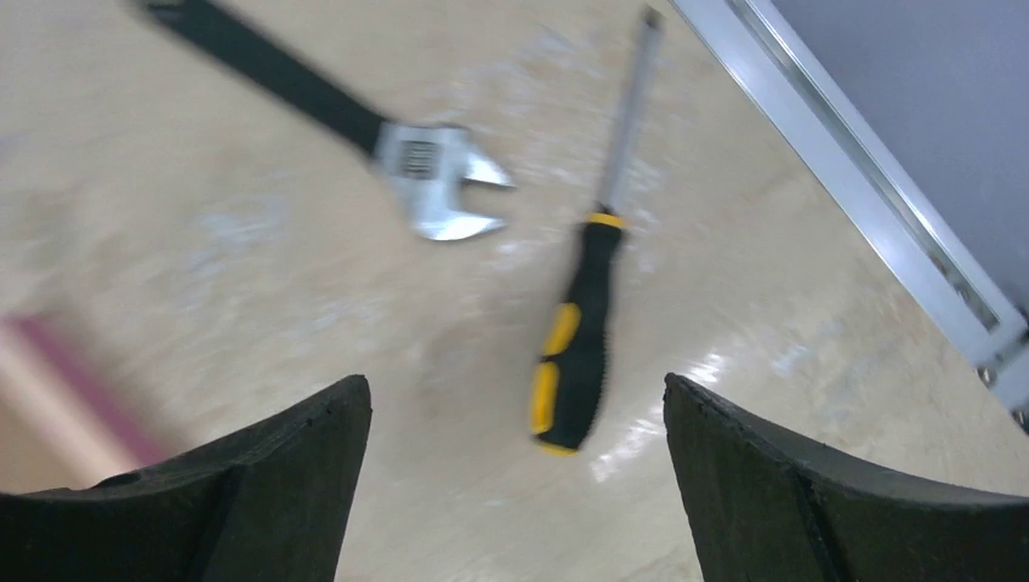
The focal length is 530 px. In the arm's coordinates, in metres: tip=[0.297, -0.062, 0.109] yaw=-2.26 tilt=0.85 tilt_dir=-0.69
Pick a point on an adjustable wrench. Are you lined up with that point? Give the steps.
Adjustable wrench: pixel (419, 158)
Spot straight below the gripper: (519, 364)
Offset right in the picture ≈ -0.043 m
Offset up in the picture ≈ 0.090 m
Picture right, in the arm's axes = (cos(yaw), sin(yaw)) = (cos(-2.26), sin(-2.26)) = (-0.636, -0.772)
Picture up, in the arm's axes = (-sin(yaw), cos(yaw)) = (0.772, -0.636)
Move = offset right × picture right + offset up × picture up = -0.043 × (-0.636, -0.772) + 0.090 × (0.772, -0.636) = (0.097, -0.024) m
Target = tip + move = (0.297, -0.062) + (0.097, -0.024) = (0.394, -0.086) m
Length of the move = √(0.097² + (-0.024)²) = 0.100 m
Lined up (within 0.02 m)? 0.100 ≥ 0.02, so no
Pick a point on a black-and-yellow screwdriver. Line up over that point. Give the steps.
Black-and-yellow screwdriver: pixel (570, 364)
Spot straight below the gripper: (519, 364)
Offset right in the picture ≈ 0.021 m
Offset up in the picture ≈ 0.003 m
Picture right, in the arm's axes = (cos(yaw), sin(yaw)) = (cos(-2.26), sin(-2.26)) = (-0.636, -0.772)
Picture up, in the arm's axes = (-sin(yaw), cos(yaw)) = (0.772, -0.636)
Move = offset right × picture right + offset up × picture up = 0.021 × (-0.636, -0.772) + 0.003 × (0.772, -0.636) = (-0.011, -0.018) m
Target = tip + move = (0.297, -0.062) + (-0.011, -0.018) = (0.286, -0.080) m
Length of the move = √((-0.011)² + (-0.018)²) = 0.021 m
Already lined up (within 0.02 m)? 0.021 ≥ 0.02, so no
